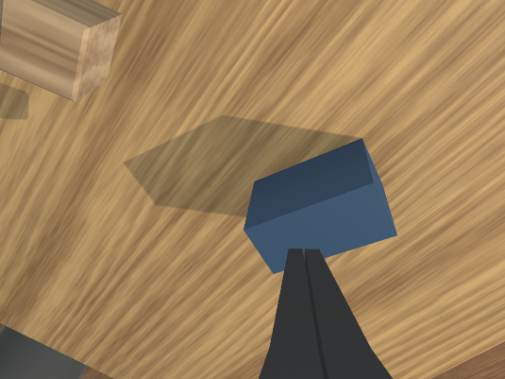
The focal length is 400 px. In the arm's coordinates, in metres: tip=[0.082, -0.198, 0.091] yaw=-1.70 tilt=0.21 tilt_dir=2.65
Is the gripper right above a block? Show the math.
Block: at (319, 207)
Spot straight below the gripper: (305, 151)
Gap right in the image ≈ 0.007 m
Gap up in the image ≈ -0.005 m
Image right, in the arm's axes = (cos(yaw), sin(yaw)) = (cos(-1.70), sin(-1.70)) = (-0.129, -0.992)
Image up, in the arm's axes = (-sin(yaw), cos(yaw)) = (0.992, -0.129)
Move = gap right · image right + gap up · image up = 0.007 · (-0.129, -0.992) + (-0.005) · (0.992, -0.129) = (-0.006, -0.006) m
Goal = tip + move = (0.082, -0.198) + (-0.006, -0.006) = (0.076, -0.204) m
Length of the move = √((-0.006)² + (-0.006)²) = 0.008 m
Lined up (within 0.02 m)? 0.008 < 0.02, so yes
